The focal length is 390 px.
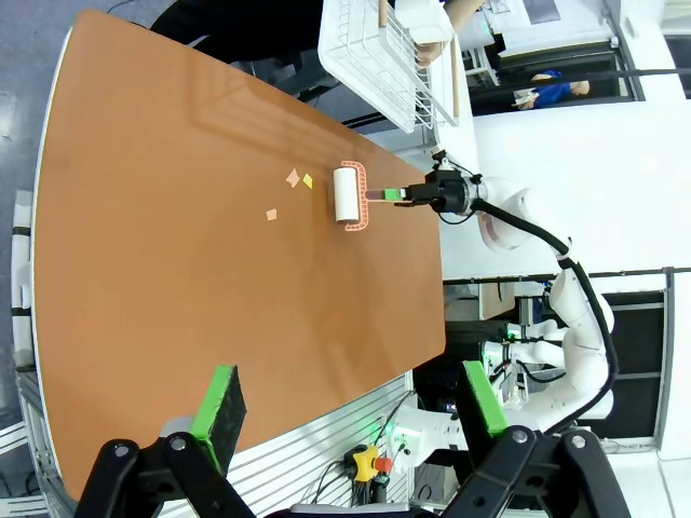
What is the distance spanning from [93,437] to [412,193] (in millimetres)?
663

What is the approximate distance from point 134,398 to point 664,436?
3.644 metres

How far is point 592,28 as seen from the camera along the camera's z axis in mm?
2487

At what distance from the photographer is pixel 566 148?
6.651 feet

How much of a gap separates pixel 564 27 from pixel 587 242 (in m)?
2.078

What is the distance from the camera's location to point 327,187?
744mm

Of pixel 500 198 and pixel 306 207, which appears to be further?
pixel 500 198

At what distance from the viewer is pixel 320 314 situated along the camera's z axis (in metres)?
0.688

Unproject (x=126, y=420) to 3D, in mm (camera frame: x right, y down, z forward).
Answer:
(-243, 173, 364)

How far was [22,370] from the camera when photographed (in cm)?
78.1

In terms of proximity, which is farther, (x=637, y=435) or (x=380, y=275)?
(x=637, y=435)

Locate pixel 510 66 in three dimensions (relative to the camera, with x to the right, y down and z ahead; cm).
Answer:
(139.7, -168.1, 282.0)

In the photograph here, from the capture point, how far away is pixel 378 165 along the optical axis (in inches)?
36.93

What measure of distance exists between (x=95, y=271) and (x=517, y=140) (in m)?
2.367

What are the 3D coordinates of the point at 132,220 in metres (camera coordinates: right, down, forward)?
(-0.242, -0.050, 0.398)

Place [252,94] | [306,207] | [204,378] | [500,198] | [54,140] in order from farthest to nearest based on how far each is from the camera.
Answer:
[500,198] > [306,207] > [252,94] > [204,378] > [54,140]

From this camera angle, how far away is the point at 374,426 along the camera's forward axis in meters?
1.021

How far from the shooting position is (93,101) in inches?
13.78

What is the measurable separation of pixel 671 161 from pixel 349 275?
7.467 feet

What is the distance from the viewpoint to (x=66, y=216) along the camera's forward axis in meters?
0.327

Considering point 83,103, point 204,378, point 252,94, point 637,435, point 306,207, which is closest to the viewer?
point 83,103

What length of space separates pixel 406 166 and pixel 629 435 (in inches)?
125.53

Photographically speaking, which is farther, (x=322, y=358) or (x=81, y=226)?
(x=322, y=358)
